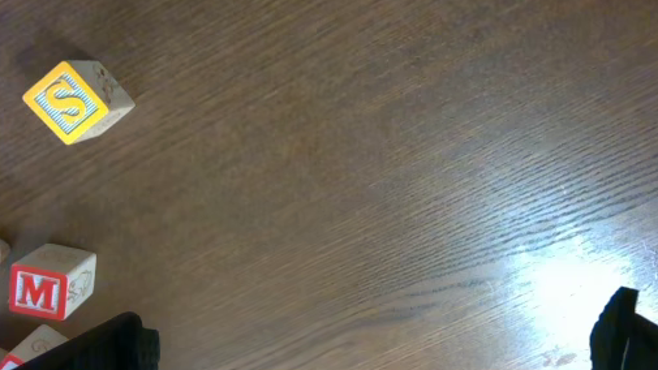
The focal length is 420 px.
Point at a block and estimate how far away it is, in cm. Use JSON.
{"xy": [78, 99], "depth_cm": 20.5}
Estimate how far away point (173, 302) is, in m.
0.273
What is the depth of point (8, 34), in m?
0.224
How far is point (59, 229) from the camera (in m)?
0.255
